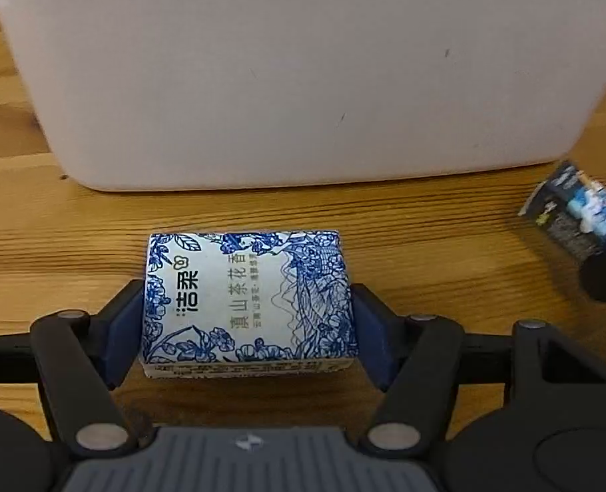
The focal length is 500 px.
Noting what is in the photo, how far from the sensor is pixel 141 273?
19.2 centimetres

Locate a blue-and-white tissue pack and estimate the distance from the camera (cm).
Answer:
(248, 298), 13.9 cm

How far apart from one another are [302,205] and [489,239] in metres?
0.09

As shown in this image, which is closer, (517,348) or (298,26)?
(517,348)

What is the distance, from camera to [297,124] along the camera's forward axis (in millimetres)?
177

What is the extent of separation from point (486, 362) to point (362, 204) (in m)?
0.13

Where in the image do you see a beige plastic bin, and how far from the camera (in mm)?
(315,58), 151 mm

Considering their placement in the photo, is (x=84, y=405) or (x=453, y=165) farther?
(x=453, y=165)

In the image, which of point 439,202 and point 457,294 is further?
point 439,202

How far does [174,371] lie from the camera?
0.13 metres

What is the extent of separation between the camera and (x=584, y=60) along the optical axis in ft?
0.57

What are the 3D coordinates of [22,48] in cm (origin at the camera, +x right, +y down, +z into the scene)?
(-9.5, -6.5, 13.9)

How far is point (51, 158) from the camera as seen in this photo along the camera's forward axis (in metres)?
0.22

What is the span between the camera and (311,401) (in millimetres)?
168

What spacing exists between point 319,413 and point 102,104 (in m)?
0.13

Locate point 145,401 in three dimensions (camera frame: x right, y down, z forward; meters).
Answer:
(-0.053, 0.056, 0.162)

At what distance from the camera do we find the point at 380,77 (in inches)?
6.41

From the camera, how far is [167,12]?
0.423 ft

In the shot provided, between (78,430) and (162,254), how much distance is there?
8.2cm
